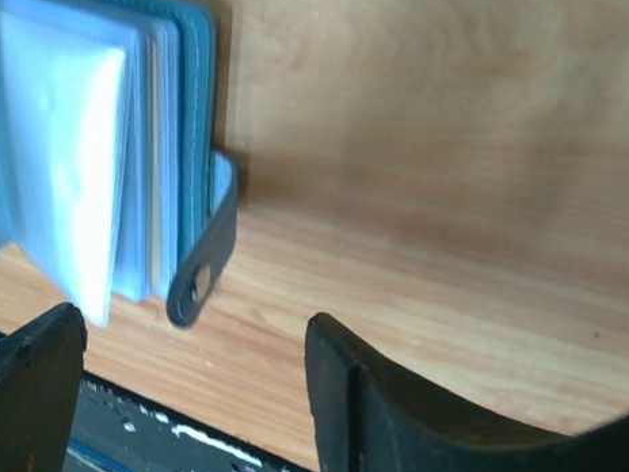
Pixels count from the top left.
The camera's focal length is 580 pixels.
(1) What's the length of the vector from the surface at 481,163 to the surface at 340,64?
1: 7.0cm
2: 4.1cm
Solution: 2
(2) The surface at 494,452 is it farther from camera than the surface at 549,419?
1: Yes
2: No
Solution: 2
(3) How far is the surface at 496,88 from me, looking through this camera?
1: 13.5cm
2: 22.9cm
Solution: 1
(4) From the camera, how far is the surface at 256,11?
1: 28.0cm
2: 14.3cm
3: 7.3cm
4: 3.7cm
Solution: 2
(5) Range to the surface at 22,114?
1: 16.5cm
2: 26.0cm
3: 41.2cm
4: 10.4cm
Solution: 1
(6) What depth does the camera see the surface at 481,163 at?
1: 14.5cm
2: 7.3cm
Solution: 1
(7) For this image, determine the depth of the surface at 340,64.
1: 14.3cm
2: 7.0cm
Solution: 1
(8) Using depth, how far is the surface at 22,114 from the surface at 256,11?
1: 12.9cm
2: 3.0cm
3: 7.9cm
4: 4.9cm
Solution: 3
